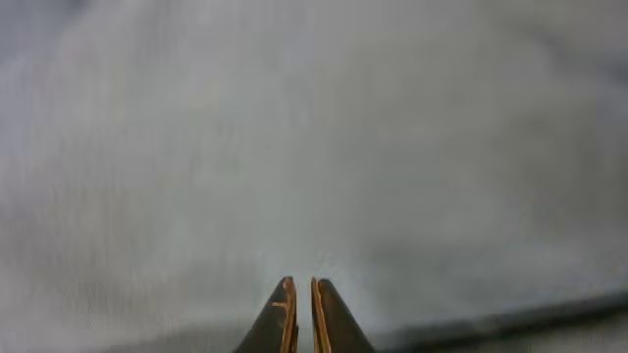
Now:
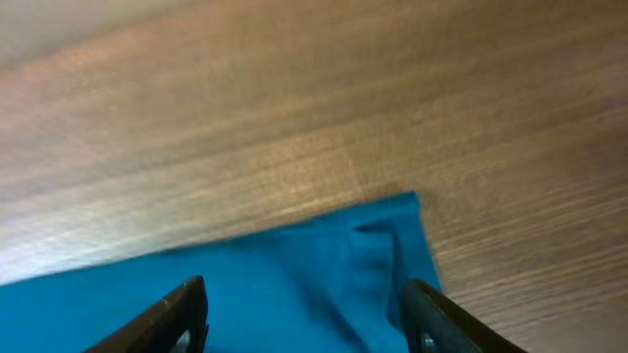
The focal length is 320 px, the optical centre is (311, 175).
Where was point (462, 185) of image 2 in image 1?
out of view
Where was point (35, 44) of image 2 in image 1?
out of view
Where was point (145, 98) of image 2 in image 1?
out of view
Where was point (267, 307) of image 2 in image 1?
out of view
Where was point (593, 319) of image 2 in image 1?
out of view
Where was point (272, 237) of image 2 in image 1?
out of view
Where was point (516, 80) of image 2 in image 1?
out of view
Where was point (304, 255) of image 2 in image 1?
out of view
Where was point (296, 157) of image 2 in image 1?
out of view
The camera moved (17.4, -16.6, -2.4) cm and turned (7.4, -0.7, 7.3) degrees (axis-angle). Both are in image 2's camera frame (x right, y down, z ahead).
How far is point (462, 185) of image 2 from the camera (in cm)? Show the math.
Match in image 1: out of view, so can't triangulate
Estimated depth ≈ 20.0 cm
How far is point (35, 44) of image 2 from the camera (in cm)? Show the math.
Match in image 1: out of view, so can't triangulate
Estimated depth ≈ 23.7 cm
